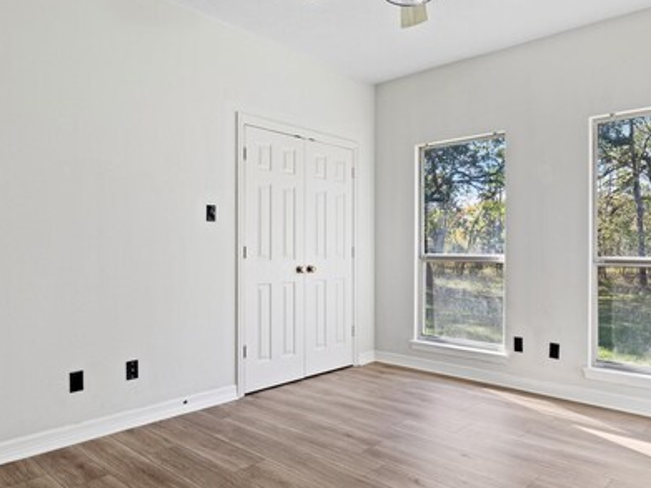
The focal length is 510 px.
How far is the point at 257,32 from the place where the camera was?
384 centimetres

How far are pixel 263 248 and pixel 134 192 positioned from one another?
1088mm

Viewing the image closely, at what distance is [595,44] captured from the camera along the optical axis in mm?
3450

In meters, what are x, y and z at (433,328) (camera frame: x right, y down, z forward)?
(0.98, 0.76, 4.54)

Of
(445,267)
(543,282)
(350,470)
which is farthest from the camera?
(445,267)

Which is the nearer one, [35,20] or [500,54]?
[35,20]

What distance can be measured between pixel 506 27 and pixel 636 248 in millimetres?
1793

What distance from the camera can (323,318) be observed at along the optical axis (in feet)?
14.6

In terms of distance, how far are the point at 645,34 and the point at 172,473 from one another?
3.85 metres

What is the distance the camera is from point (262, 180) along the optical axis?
398 cm

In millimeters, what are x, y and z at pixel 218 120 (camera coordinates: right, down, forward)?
(-743, -874, 3688)

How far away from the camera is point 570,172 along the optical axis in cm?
358

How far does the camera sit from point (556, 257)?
3649 mm

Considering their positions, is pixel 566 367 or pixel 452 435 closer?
pixel 452 435

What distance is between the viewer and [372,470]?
8.26ft

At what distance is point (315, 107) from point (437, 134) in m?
1.08

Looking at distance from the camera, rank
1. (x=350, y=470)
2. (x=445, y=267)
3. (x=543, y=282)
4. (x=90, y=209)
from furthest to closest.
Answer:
(x=445, y=267), (x=543, y=282), (x=90, y=209), (x=350, y=470)

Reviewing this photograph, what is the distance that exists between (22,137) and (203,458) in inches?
76.2

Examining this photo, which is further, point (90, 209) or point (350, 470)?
point (90, 209)

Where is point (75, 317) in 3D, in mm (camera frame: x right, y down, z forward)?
(-1396, 412, 3010)

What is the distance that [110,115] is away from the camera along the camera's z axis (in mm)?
3155

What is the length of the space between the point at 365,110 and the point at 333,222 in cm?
116

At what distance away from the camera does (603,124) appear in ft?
11.4
